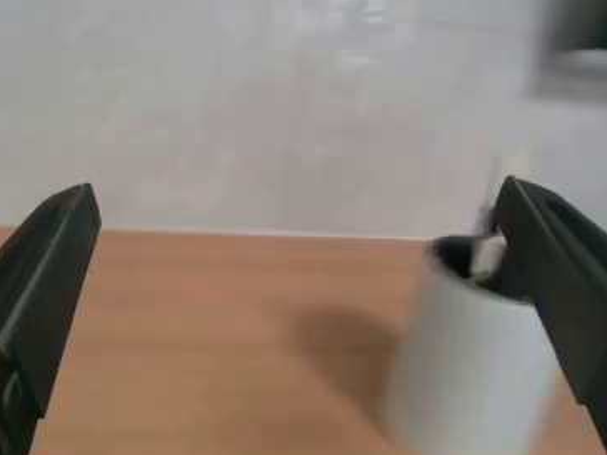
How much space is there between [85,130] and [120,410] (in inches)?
19.59

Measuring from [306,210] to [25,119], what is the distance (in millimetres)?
500

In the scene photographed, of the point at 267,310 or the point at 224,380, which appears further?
the point at 267,310

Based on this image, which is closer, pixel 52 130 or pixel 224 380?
pixel 224 380

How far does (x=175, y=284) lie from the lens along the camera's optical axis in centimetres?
77.6

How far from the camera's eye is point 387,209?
104.8cm

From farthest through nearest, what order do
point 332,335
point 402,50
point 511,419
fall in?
point 402,50 → point 332,335 → point 511,419

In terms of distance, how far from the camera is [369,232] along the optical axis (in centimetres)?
106.1

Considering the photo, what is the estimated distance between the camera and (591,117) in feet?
3.50

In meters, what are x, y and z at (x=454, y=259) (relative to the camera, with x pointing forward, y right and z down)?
(0.566, 0.152, 0.032)

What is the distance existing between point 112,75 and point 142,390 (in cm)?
50.3

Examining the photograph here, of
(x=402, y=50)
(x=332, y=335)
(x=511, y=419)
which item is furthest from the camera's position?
(x=402, y=50)

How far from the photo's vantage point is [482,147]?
1.04m

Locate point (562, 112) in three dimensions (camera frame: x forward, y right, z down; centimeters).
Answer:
(104.7, 48.3, -21.6)

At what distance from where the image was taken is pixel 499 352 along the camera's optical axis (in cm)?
48.4

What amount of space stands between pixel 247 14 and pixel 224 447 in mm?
630

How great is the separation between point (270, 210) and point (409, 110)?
302 mm

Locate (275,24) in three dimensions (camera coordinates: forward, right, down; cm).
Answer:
(85.0, -4.5, -32.1)

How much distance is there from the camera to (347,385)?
64.5 centimetres

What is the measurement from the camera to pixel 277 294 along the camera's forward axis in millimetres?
816

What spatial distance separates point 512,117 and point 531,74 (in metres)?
0.08

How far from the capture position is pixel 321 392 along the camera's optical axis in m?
0.62

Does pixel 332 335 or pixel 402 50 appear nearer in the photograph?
pixel 332 335
